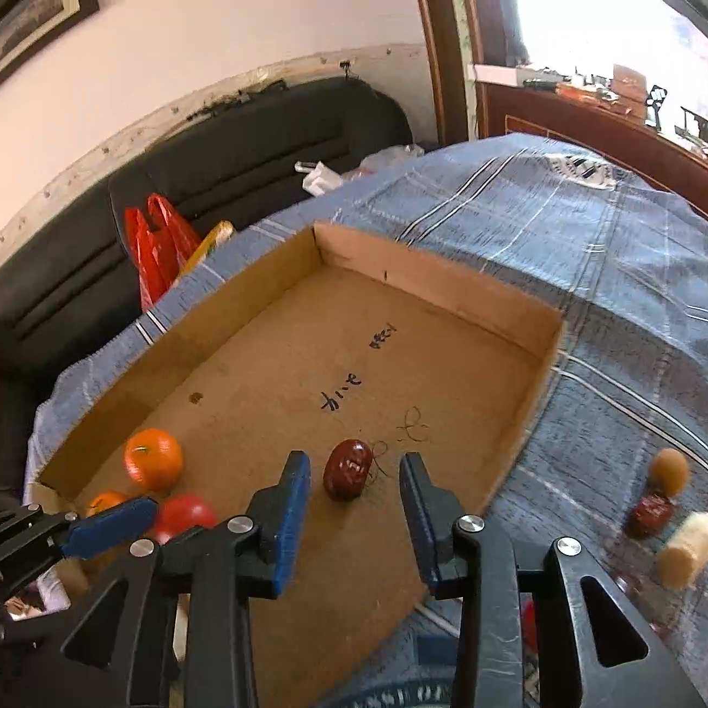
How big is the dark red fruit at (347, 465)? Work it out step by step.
True size ≈ 3.0 cm
Edges: (337, 500), (356, 439)
Size in pixels = √((356 − 337)² + (500 − 439)²) = 64 px
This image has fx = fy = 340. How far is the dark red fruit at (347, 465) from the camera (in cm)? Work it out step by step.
Depth = focal length × true size ÷ size in pixels = 340 × 3.0 ÷ 64 = 15.9 cm
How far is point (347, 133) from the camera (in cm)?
91.4
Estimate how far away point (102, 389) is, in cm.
21.0
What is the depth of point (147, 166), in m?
0.761
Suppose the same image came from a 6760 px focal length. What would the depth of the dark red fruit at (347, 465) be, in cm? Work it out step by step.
Depth = focal length × true size ÷ size in pixels = 6760 × 3.0 ÷ 64 = 316.9 cm
